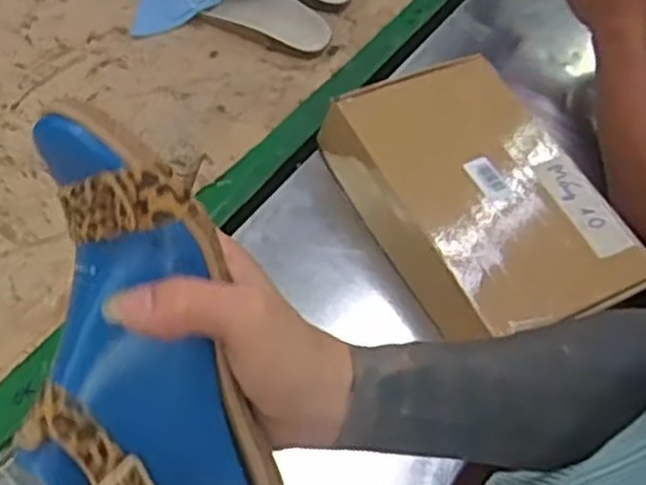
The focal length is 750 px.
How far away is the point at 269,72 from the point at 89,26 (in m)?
0.235

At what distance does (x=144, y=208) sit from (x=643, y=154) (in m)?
0.748

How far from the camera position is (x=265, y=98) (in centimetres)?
88.1

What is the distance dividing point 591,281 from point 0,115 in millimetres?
629

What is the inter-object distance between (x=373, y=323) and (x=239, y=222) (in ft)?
0.560

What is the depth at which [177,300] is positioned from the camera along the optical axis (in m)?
0.331

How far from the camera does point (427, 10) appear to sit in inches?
39.97

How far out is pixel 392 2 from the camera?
3.320ft

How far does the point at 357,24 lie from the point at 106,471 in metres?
0.766

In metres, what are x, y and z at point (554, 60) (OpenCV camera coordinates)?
(0.302, -0.245, 1.032)

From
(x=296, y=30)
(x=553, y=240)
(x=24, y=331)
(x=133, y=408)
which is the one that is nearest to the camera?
(x=133, y=408)

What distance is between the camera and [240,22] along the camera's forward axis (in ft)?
2.995

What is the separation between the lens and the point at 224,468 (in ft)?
1.187

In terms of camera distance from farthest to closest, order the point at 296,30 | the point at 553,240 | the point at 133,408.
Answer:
the point at 296,30 > the point at 553,240 > the point at 133,408

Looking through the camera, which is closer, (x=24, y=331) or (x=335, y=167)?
(x=24, y=331)

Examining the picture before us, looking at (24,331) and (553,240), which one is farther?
(553,240)

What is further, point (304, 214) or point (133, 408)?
point (304, 214)

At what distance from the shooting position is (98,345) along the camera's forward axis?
13.39 inches

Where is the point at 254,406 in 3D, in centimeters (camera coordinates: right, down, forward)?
(-3.4, 7.5, 36.7)

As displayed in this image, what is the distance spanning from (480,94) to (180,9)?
0.371 meters

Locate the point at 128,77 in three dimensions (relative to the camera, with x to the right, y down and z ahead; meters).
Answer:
(-0.231, -0.195, 0.851)

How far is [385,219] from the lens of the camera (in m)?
0.833

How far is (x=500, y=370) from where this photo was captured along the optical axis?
422 millimetres
